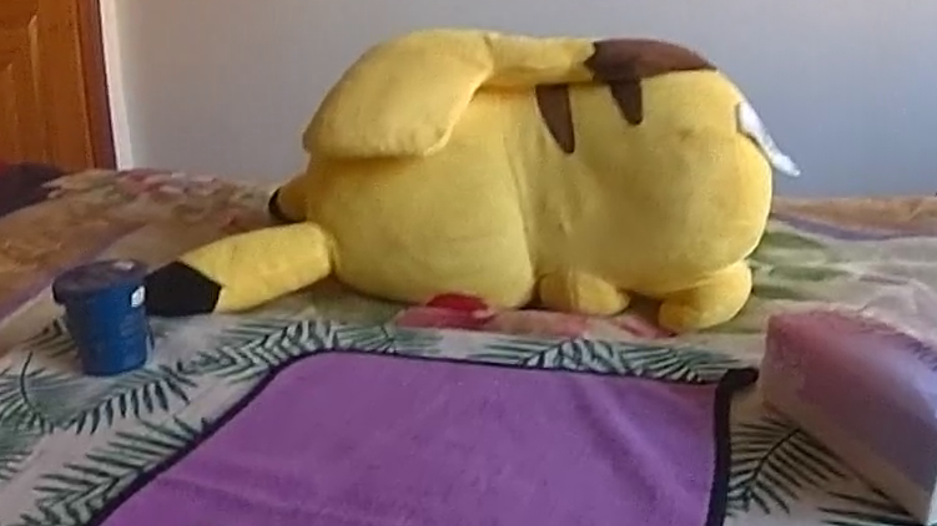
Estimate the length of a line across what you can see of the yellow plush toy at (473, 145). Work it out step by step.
True size ≈ 21.1 cm
Edges: (469, 294), (477, 31)
Size in pixels = √((477 − 469)² + (294 − 31)²) = 263 px
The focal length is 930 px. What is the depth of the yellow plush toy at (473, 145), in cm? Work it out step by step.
Distance = focal length × true size / size in pixels = 930 × 21.1 / 263 = 74.6 cm
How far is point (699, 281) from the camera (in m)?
0.700
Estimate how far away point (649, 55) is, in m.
0.688
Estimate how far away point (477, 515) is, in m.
0.427
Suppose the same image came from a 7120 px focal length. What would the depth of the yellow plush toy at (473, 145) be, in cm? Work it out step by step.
Distance = focal length × true size / size in pixels = 7120 × 21.1 / 263 = 571.2 cm
